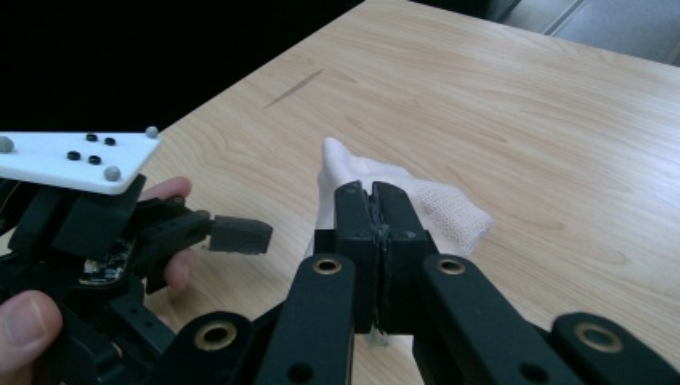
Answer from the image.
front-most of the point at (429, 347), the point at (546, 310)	The point at (429, 347).
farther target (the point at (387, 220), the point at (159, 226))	The point at (159, 226).
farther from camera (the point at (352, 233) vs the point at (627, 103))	The point at (627, 103).
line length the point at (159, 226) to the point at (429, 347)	17.8 cm.
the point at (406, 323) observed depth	7.8 cm.
